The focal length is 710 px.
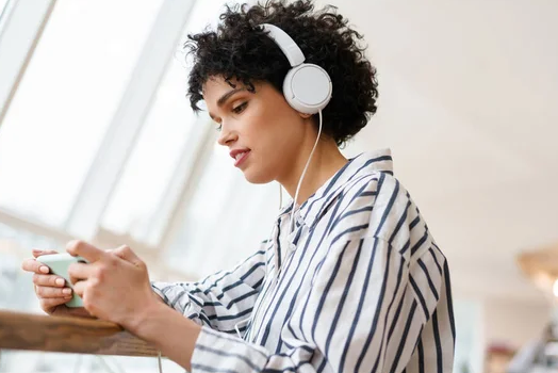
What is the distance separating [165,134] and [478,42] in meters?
2.38

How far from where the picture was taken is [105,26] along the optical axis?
3759 millimetres

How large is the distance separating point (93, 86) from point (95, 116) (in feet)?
0.72

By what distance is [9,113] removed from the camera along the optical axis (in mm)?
3139

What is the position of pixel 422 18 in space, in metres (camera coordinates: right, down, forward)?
(1.02, -1.19, 5.02)

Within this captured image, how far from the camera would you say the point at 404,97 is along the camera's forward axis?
6.33 metres

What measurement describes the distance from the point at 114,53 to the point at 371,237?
3.23 m

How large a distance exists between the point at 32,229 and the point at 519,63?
3.80 meters

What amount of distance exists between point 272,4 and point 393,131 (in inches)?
224

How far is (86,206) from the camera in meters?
4.16

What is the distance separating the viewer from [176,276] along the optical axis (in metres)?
6.28

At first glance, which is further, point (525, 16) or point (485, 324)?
point (485, 324)

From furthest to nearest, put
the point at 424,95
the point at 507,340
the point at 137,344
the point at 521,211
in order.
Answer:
1. the point at 507,340
2. the point at 521,211
3. the point at 424,95
4. the point at 137,344

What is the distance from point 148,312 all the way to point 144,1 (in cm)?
347

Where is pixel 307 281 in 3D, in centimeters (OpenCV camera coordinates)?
(4, 14, 103)

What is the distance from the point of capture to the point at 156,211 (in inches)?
211

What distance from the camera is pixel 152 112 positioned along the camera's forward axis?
184 inches

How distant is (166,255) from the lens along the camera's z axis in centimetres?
580

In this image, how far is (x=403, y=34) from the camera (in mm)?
5294

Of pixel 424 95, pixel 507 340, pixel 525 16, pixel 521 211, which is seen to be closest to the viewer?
pixel 525 16

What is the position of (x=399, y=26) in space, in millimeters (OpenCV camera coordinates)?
(885, -1174, 5174)

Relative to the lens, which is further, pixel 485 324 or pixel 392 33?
pixel 485 324

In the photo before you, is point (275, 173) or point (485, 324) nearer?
point (275, 173)
